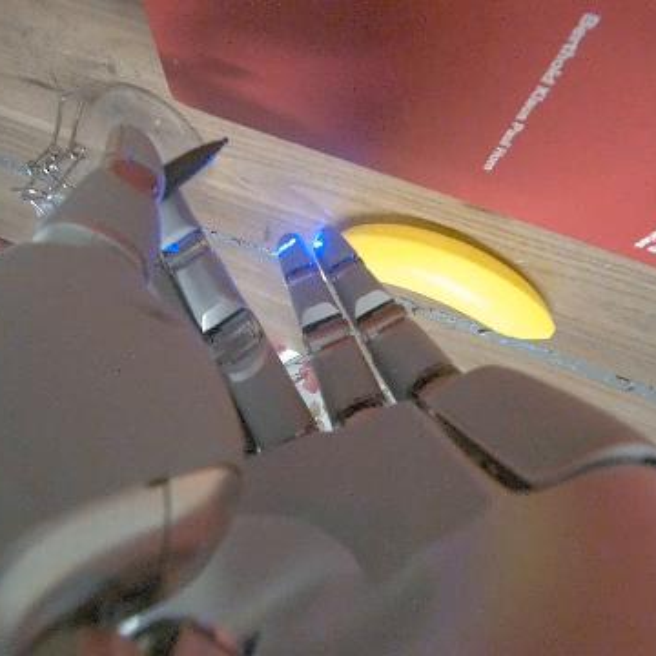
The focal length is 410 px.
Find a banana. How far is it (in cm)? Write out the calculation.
Position in the image: (418, 261)
Endpoints: (348, 229), (550, 318)
Apparent size = √((550 - 348)² + (318 - 229)²) = 221 px
Actual size ≈ 13.8 cm
Distance from the camera = focal length · actual size / apparent size = 410 · 13.8 / 221 = 25.6 cm
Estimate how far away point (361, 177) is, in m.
0.23
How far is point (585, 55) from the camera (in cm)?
10.9
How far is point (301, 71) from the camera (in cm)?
14.6
